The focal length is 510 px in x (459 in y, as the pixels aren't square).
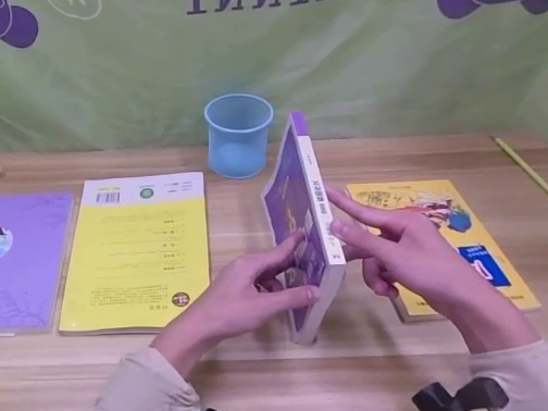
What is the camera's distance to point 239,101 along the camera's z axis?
67.9cm

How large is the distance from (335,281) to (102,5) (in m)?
0.398

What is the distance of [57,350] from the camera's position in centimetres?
51.3

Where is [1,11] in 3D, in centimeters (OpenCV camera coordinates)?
(-31.1, -24.6, 51.4)

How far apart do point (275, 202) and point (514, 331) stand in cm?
29.5

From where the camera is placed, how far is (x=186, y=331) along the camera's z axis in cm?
42.9

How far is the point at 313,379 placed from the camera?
530mm

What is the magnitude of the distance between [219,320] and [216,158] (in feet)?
1.090

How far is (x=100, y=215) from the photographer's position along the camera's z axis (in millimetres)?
621

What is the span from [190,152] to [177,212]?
0.143m

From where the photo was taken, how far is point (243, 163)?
0.713 metres

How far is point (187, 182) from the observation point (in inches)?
26.04

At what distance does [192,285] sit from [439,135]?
462mm

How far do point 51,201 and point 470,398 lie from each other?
0.501 metres

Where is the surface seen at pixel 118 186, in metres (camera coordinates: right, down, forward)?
(-0.209, -0.027, 0.661)

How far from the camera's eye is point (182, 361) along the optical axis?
0.426 metres

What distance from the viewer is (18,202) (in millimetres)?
623

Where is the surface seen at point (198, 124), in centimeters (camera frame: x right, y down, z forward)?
(-10.7, -12.8, 71.3)
